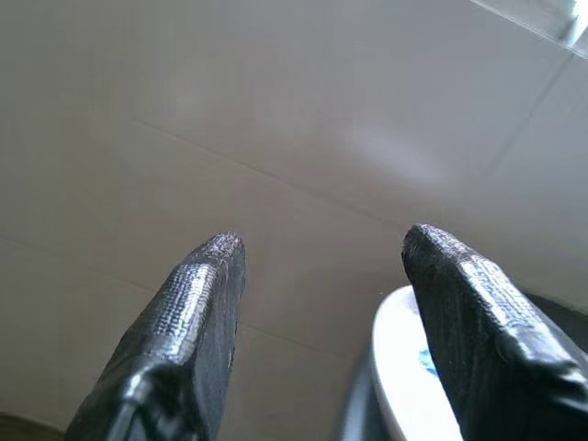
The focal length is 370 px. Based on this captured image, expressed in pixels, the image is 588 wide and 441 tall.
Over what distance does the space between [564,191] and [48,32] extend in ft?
1.98

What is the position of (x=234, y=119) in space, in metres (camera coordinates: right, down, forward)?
(-0.067, -0.110, 0.422)

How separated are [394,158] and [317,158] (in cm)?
8.9

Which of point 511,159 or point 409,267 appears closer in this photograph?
point 409,267

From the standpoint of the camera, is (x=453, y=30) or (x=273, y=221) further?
(x=273, y=221)

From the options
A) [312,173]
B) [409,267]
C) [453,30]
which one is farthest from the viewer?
[312,173]

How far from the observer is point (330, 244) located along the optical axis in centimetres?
48.7

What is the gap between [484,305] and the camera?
6.4 cm

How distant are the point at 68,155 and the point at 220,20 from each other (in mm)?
252

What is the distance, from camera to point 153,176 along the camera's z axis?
46.2 cm

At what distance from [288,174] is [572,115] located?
1.028 ft

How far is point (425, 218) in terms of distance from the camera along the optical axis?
460 millimetres

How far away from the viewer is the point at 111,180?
1.541ft

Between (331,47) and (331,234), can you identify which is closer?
(331,47)

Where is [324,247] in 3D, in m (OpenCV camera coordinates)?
(0.040, 0.040, 0.490)

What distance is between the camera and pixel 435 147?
16.53 inches

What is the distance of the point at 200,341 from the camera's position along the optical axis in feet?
0.20

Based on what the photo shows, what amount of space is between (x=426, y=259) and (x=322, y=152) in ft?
1.16

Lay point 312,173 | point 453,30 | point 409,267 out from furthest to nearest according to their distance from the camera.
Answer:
1. point 312,173
2. point 453,30
3. point 409,267

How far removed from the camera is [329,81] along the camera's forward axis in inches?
15.59

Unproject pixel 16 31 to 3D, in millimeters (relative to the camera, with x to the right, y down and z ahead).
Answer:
(-297, -198, 398)

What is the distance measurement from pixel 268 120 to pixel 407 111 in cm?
15.3

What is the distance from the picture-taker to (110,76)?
0.41 m
